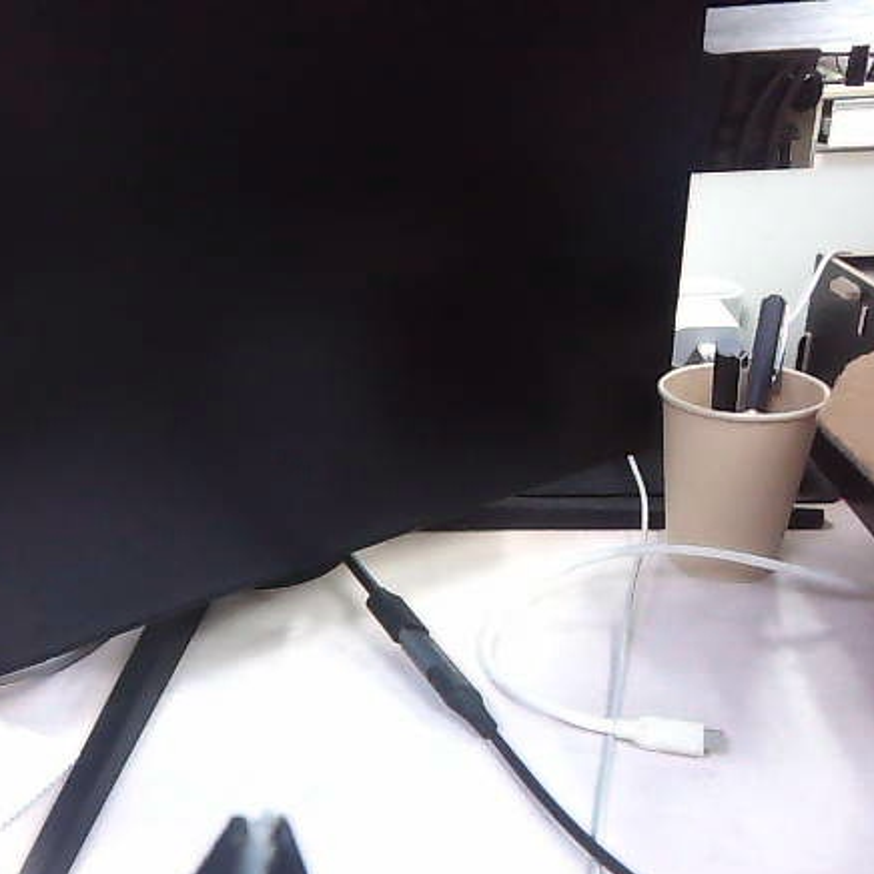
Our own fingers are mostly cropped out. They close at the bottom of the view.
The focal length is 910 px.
remaining stroke from fingertips to the paper cup = 31.1cm.
the monitor stand leg approach depth from the gripper tips = 26.0cm.
the monitor stand leg side relative to gripper (left/right) = Left.
fingertip-to-paper cup lateral offset = 18.2cm to the right.
